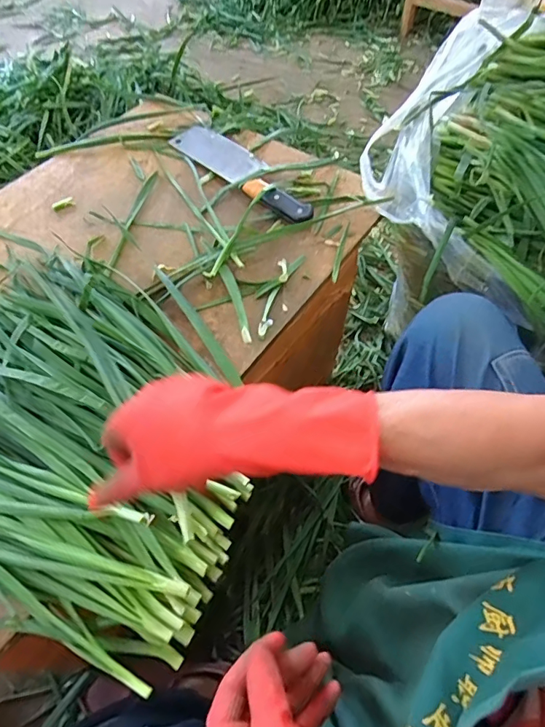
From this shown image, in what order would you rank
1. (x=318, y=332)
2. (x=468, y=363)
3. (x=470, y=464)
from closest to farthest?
(x=470, y=464) → (x=468, y=363) → (x=318, y=332)

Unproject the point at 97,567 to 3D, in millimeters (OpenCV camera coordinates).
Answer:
(-123, 143, 329)

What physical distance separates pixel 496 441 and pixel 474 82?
1.803ft

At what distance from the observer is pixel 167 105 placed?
0.76 m

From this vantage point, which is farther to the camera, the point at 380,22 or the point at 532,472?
the point at 380,22

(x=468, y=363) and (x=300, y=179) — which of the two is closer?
(x=468, y=363)

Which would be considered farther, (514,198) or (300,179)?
(300,179)

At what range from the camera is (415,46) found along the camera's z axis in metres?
1.59

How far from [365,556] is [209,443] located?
0.28m

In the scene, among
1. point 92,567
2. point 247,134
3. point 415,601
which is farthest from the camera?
point 247,134

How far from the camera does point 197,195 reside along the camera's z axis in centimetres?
62.8

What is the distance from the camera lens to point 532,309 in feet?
1.66

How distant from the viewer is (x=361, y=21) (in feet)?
5.48

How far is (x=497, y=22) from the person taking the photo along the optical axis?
57.0cm

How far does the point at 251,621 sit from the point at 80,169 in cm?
67.3

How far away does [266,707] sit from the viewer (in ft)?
0.86

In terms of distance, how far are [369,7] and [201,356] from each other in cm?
177.5

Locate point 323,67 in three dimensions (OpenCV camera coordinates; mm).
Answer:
(165, -963, 1516)

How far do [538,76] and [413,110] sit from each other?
0.15 metres

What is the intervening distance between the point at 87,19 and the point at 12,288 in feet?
5.67

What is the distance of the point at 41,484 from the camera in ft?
1.22

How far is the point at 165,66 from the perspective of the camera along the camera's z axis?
1.16m

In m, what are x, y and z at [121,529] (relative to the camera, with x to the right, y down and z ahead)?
(-0.114, 0.126, 0.353)
